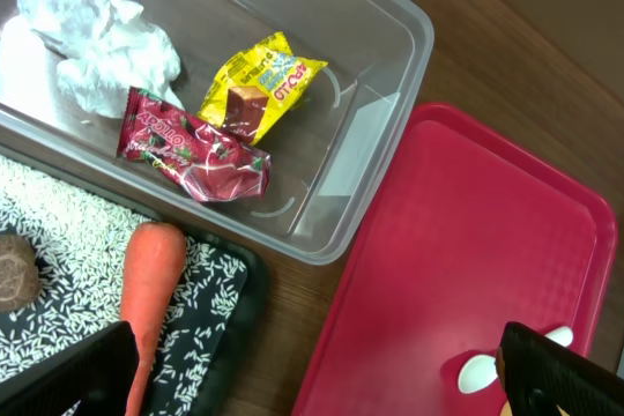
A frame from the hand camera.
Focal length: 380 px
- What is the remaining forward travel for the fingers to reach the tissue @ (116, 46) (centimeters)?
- 19.6 cm in the pointing direction.
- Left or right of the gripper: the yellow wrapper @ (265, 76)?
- Pretty sure it's left.
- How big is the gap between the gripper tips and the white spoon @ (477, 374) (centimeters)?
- That's about 32.8 cm.
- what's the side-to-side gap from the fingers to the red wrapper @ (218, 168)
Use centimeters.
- It comes to 7.0 cm to the left.
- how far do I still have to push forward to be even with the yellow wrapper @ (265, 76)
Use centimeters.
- Around 22.0 cm forward.
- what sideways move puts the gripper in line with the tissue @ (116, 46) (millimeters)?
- Estimate: 134 mm to the left.
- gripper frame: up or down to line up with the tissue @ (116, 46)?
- To aim directly at the tissue @ (116, 46), the end effector must shift, in its own frame, up.
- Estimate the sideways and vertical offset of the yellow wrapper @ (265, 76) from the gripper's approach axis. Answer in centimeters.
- Move the gripper 4.1 cm to the left and 3.8 cm up.
